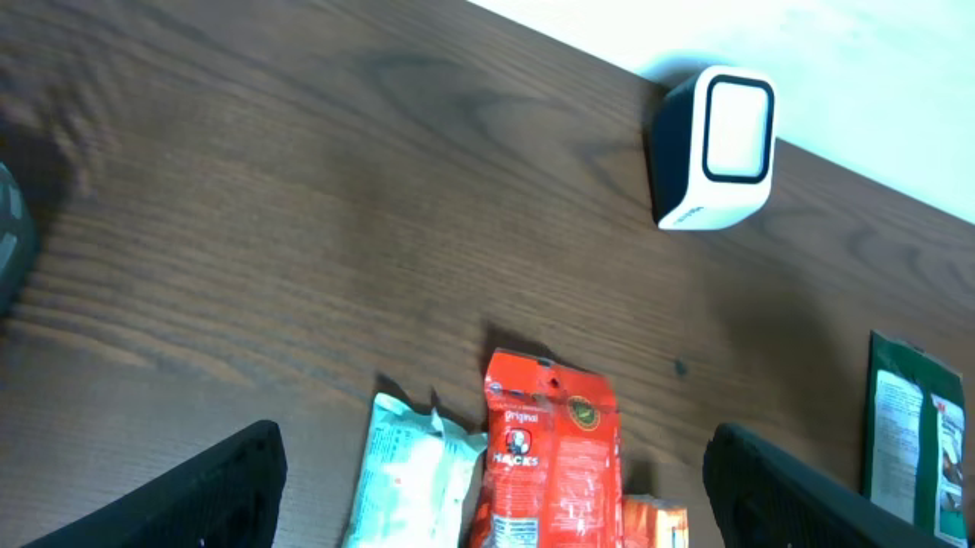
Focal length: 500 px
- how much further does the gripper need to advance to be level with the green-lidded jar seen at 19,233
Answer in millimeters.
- 187 mm
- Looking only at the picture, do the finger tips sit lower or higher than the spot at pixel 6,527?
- higher
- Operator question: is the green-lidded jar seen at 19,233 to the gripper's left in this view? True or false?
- true
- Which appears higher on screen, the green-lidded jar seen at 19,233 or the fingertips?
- the green-lidded jar seen at 19,233
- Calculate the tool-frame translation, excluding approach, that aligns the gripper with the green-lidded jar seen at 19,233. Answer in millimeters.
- left: 265 mm, down: 28 mm
